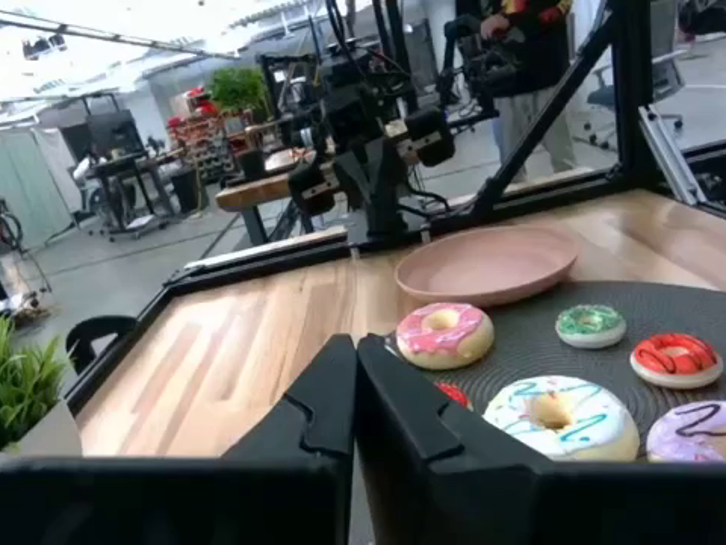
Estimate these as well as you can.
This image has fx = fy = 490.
Prompt: Facing the lens head-on, would the white donut at column 569, row 418 be off to your right or left?
Response: left

Prompt: Which object has less sideways clearance from the picture's right border, the white donut at column 569, row 418 or the pink-frosted donut at column 443, row 333?
Response: the white donut

Prompt: Of the lilac donut at column 710, row 430 or the pink-frosted donut at column 443, row 333, which would a left-moving sweep hit last?
Response: the pink-frosted donut

